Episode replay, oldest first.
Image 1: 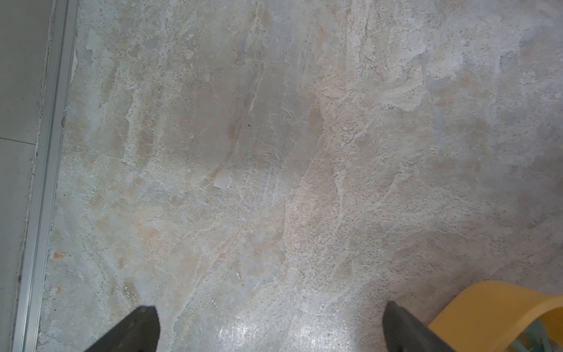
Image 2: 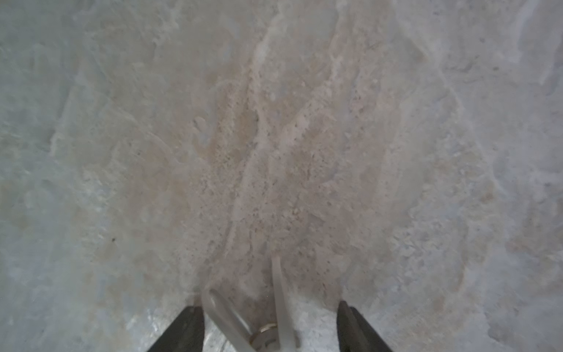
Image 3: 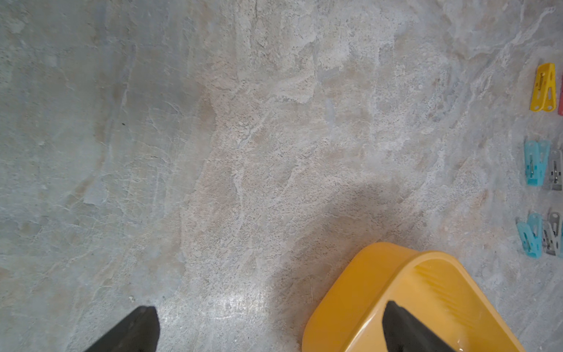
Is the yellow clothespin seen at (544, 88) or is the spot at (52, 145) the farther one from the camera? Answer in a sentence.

Depth comparison of the yellow clothespin seen at (544, 88) and the spot at (52, 145): the farther is the yellow clothespin seen at (544, 88).

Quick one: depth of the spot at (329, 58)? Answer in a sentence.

The image puts the spot at (329, 58) at a depth of 22.6 cm.

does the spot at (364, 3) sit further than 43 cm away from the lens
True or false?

False

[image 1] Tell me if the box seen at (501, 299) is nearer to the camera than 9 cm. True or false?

False

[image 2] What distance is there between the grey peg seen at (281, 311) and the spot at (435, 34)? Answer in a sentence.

The segment joining the grey peg seen at (281, 311) and the spot at (435, 34) has a length of 11.1 cm.

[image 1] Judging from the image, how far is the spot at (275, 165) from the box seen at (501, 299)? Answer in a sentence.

In the real scene, the spot at (275, 165) and the box seen at (501, 299) are separated by 18.8 cm, point to point.

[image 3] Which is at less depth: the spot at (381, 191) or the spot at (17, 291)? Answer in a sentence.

Looking at the spot at (381, 191) and the spot at (17, 291), what sits nearer the lens is the spot at (17, 291).

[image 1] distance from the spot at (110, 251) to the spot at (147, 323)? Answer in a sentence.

A string stretched from the spot at (110, 251) to the spot at (147, 323) would measure 15.8 cm.

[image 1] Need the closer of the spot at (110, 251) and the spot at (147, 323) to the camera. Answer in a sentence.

Of the spot at (110, 251) and the spot at (147, 323), the camera is closer to the spot at (147, 323).

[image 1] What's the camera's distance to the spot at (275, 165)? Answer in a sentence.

The depth of the spot at (275, 165) is 21.5 cm.

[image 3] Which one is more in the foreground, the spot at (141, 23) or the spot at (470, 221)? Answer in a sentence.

Looking at the spot at (141, 23) and the spot at (470, 221), what sits nearer the lens is the spot at (141, 23).

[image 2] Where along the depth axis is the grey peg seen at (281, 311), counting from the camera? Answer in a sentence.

The image puts the grey peg seen at (281, 311) at a depth of 9.6 cm.

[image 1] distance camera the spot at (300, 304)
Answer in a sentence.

The distance between the lens and the spot at (300, 304) is 21.3 cm.

